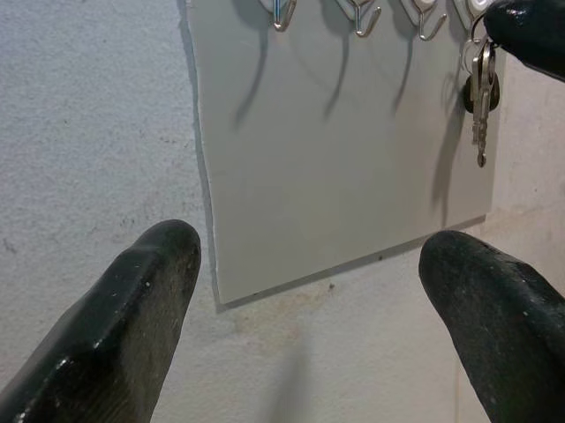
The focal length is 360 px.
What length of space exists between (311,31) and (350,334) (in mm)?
238

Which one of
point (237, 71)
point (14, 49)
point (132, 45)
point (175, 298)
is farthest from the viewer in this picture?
point (237, 71)

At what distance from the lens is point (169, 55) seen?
18.9 cm

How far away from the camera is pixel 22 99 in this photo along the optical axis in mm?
162

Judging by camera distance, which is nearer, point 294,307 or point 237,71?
point 237,71

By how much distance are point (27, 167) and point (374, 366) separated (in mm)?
311

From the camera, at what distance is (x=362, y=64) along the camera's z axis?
0.808 feet

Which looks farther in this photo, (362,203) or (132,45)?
(362,203)

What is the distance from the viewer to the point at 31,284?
17.9 cm

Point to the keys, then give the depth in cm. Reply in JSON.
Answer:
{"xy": [479, 92], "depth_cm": 20.7}

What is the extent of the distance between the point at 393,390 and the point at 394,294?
0.359ft

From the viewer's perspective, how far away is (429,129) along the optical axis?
0.293m

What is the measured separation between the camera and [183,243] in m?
0.090

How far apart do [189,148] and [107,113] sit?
45mm

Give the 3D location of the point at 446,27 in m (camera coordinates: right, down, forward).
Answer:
(0.126, -0.143, 0.278)

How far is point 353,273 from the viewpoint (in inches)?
11.46

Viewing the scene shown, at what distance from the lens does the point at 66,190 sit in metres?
0.178

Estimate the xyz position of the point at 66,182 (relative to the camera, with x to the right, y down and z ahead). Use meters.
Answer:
(-0.109, -0.014, 0.177)
